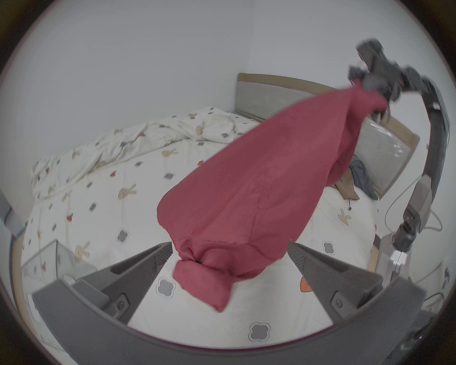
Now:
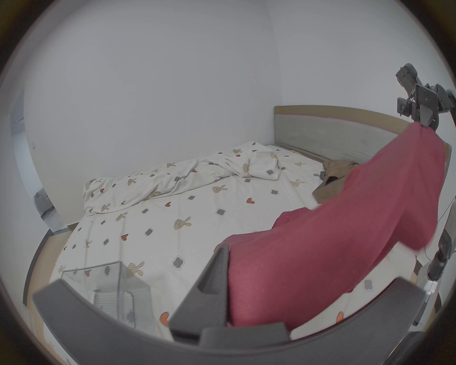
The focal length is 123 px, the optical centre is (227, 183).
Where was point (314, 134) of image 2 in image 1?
[276, 103]
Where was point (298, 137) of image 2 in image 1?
[258, 106]
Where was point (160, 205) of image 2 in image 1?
[105, 176]
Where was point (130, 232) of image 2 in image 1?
[74, 211]
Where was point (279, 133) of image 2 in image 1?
[240, 100]
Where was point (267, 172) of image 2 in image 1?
[222, 135]
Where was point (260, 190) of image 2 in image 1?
[213, 153]
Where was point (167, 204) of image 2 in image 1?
[112, 174]
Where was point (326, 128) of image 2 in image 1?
[288, 98]
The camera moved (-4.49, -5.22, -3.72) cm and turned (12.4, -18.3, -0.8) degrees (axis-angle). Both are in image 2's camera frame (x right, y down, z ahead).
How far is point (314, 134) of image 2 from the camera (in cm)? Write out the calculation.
Match in image 1: (276, 103)
Lens distortion: too large to triangulate
Depth ≈ 81.6 cm
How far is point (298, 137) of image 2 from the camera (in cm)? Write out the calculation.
Match in image 1: (258, 106)
Lens distortion: too large to triangulate
Depth ≈ 100.2 cm
